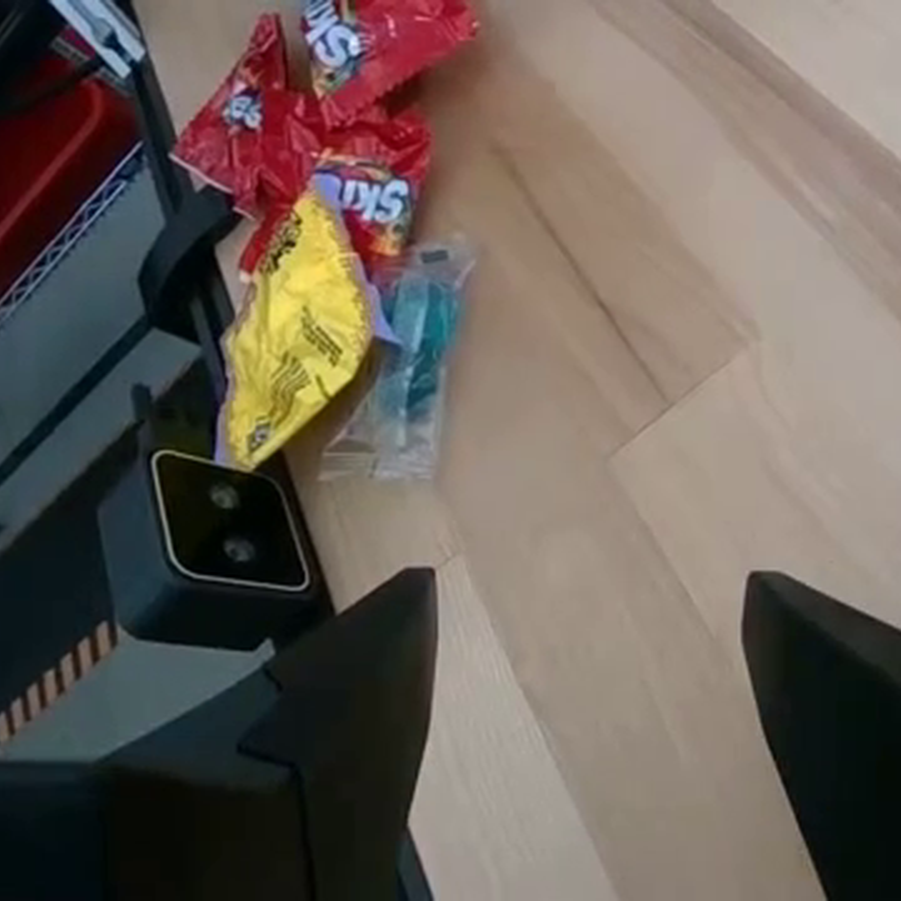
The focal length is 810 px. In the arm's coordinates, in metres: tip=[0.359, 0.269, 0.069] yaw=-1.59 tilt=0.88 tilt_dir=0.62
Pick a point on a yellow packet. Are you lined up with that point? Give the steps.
Yellow packet: pixel (296, 324)
Where the gripper would land if lowered straight down: (776, 635)
Error right in the picture ≈ -0.124 m
Error up in the picture ≈ 0.094 m
Picture right, in the arm's axes = (cos(yaw), sin(yaw)) = (cos(-1.59), sin(-1.59)) = (-0.019, -1.000)
Picture up, in the arm's axes = (-sin(yaw), cos(yaw)) = (1.000, -0.019)
Move = error right × picture right + error up × picture up = -0.124 × (-0.019, -1.000) + 0.094 × (1.000, -0.019) = (0.096, 0.122) m
Target = tip + move = (0.359, 0.269) + (0.096, 0.122) = (0.455, 0.391) m
Length of the move = √(0.096² + 0.122²) = 0.155 m
Lined up (within 0.02 m)? 0.155 ≥ 0.02, so no
